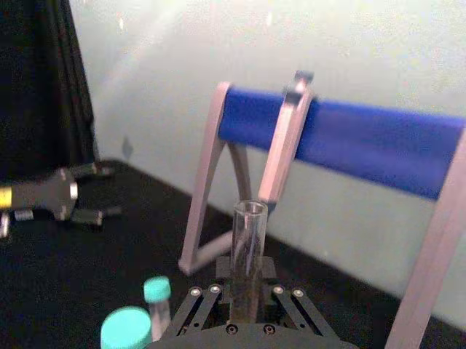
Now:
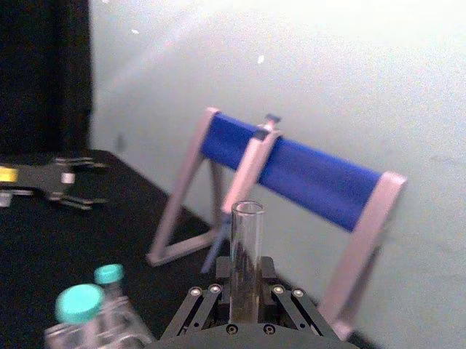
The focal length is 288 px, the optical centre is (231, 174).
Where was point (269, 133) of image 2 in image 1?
[301, 96]
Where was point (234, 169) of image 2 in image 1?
[263, 149]
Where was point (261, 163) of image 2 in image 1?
[297, 135]
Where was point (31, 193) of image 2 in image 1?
[36, 214]
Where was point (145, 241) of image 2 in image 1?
[171, 248]
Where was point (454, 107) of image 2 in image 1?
out of view
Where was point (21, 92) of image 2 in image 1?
[15, 111]
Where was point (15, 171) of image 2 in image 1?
[13, 190]
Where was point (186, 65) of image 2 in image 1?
[183, 47]
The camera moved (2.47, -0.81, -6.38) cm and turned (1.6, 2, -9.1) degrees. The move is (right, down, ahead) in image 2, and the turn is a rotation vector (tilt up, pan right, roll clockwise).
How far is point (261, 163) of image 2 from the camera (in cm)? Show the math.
Same point in image 1: (297, 135)
Lens distortion: small
With the camera's turn undone = (297, 135) rotated by (-1.6, -2, 9.1) degrees = (291, 153)
Disparity in x = 291 − 261 = 30 px
Pixels from centre = 291 − 231 = 60 px
Depth = (focal length × move right − pixels from centre × move ahead) / disparity = (288 × 2.47 − 60 × (-6.38)) / 30 = (711.36 − (-382.8)) / 30 = 1094.16 / 30 = 36.5 cm
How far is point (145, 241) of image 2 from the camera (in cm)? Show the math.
Same point in image 1: (171, 248)
Lens distortion: small
With the camera's turn undone = (171, 248) rotated by (-1.6, -2, 9.1) degrees = (148, 246)
Disparity in y = 246 − 241 = 5 px, too small to triangulate
Depth by eye ≈ 55.1 cm
